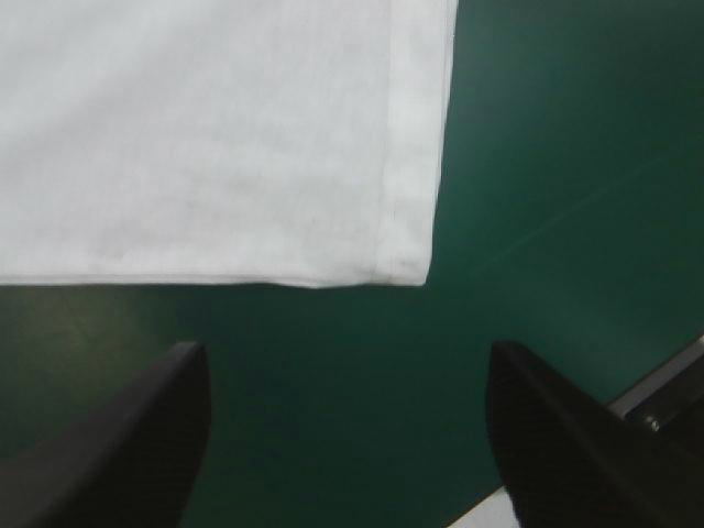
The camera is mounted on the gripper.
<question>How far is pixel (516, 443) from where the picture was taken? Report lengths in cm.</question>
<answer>10.3 cm</answer>
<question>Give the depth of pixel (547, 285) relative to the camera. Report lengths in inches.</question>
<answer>9.1 in</answer>
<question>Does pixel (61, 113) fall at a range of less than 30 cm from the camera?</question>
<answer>yes</answer>
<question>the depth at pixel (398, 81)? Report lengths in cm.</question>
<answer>20.4 cm</answer>
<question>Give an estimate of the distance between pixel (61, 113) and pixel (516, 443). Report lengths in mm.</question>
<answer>172 mm</answer>
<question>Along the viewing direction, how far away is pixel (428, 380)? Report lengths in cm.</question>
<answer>23.2 cm</answer>
